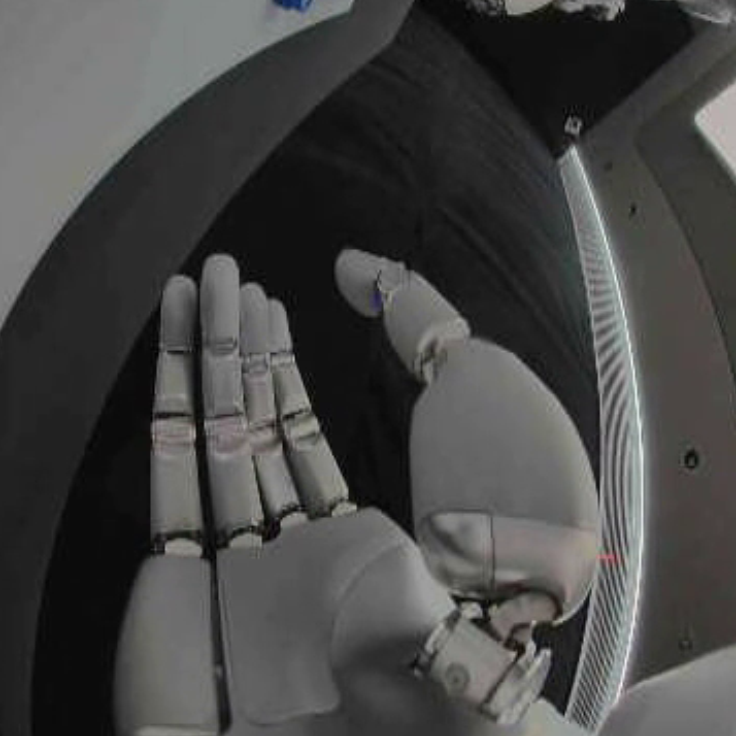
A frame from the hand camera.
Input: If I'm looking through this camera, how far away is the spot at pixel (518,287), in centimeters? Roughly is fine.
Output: about 97 centimeters
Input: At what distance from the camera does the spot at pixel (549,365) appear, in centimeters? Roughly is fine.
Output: about 98 centimeters
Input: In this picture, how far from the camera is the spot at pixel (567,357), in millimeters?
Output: about 1094 millimeters
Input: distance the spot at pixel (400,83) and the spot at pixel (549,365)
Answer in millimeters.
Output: about 1106 millimeters
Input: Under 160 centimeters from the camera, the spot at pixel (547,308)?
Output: yep
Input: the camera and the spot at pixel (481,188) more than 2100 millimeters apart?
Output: nope
